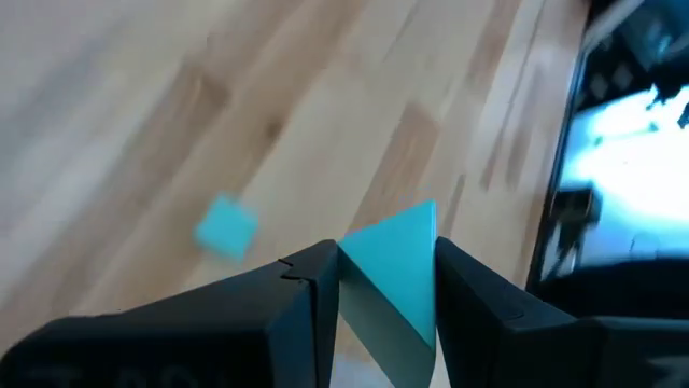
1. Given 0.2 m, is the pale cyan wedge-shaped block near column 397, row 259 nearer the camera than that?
yep
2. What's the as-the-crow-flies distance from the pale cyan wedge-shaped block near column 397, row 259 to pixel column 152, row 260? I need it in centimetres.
18.1 cm
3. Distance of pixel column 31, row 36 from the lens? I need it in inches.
7.9 in
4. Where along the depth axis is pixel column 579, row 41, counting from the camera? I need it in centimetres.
58.2 cm
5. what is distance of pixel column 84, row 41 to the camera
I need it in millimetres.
214 mm
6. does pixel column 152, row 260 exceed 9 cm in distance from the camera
yep
